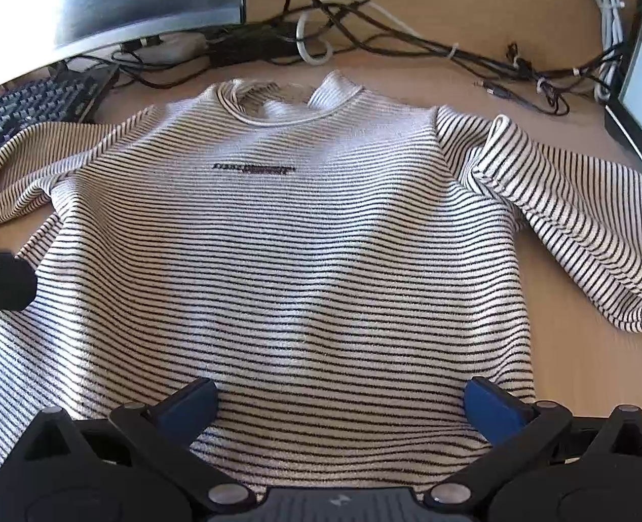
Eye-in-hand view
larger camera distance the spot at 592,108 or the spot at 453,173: the spot at 592,108
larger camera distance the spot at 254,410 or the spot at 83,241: the spot at 83,241
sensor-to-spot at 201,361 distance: 15 centimetres
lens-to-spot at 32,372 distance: 14 centimetres
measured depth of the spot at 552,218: 16 centimetres
